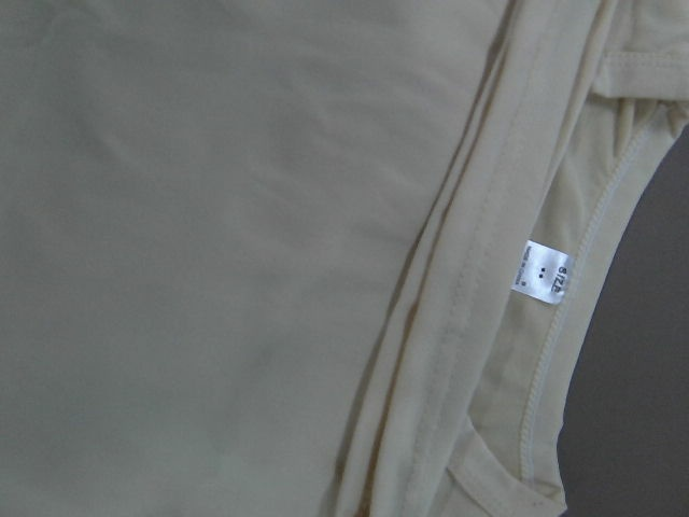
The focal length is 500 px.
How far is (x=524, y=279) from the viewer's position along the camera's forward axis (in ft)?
0.646

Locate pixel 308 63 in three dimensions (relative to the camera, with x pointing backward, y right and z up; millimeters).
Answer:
(-168, -13, 65)

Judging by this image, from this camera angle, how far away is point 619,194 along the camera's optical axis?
20.2 centimetres

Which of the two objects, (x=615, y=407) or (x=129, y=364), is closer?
(x=129, y=364)

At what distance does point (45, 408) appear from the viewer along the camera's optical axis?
0.519ft

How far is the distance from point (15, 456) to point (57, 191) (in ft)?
0.281

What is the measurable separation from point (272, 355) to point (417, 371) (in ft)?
0.169

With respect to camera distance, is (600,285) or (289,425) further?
(600,285)

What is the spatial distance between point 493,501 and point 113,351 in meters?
0.152

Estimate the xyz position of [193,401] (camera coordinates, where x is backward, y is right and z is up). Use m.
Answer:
(-0.166, -0.051, -0.048)

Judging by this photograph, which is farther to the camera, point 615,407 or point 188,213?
point 615,407

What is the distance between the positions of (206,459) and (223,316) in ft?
0.163

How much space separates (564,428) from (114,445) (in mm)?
170

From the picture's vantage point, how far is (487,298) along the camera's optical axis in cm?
18.2

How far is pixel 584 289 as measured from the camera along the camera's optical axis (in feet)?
0.657

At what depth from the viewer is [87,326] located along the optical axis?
6.30 inches

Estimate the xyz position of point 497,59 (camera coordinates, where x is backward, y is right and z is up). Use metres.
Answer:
(-0.178, 0.054, 0.070)

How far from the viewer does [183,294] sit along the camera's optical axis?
0.163 metres

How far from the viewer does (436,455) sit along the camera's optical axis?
18.4 cm

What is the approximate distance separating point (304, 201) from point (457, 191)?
0.178 feet

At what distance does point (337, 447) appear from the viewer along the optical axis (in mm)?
182
